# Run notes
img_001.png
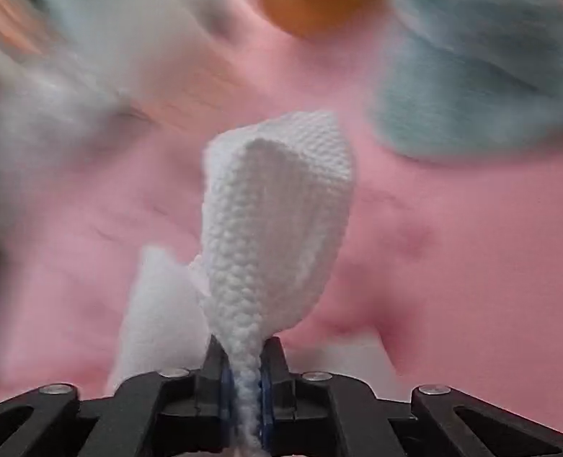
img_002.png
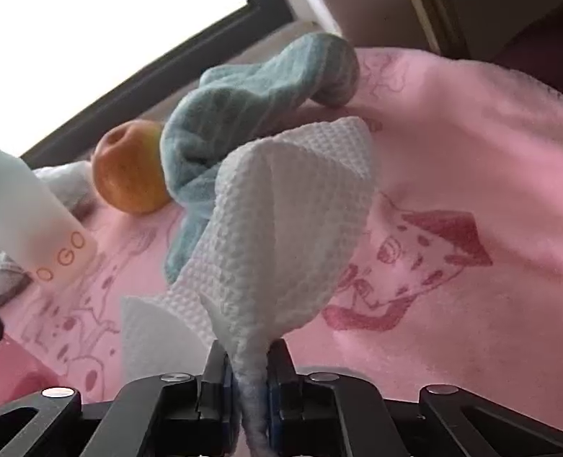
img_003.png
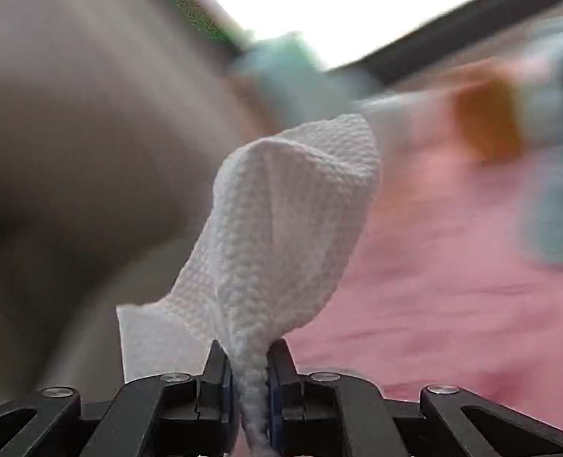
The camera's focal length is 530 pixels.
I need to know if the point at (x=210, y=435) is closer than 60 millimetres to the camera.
no
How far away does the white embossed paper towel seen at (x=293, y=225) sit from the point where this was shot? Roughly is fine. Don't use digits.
one hundred twenty-five millimetres
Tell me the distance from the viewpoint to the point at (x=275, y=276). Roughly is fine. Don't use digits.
one hundred twenty-two millimetres
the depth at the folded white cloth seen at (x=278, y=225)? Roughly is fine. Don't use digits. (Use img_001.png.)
one hundred twenty-two millimetres
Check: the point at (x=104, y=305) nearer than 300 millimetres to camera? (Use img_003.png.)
no
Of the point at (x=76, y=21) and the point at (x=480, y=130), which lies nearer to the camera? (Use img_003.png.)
the point at (x=480, y=130)
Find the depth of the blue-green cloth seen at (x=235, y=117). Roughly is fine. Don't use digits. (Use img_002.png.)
three hundred seventy-one millimetres
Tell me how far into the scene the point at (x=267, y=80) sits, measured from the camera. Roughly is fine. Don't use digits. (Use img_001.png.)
three hundred two millimetres
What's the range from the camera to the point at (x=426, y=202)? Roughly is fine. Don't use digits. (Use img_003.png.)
four hundred eight millimetres
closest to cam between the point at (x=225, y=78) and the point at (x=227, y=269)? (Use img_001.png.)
the point at (x=227, y=269)
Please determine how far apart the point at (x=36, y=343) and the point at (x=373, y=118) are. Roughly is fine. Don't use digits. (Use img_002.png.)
three hundred thirteen millimetres
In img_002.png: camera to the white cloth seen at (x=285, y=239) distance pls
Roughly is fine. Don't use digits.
one hundred twenty-four millimetres
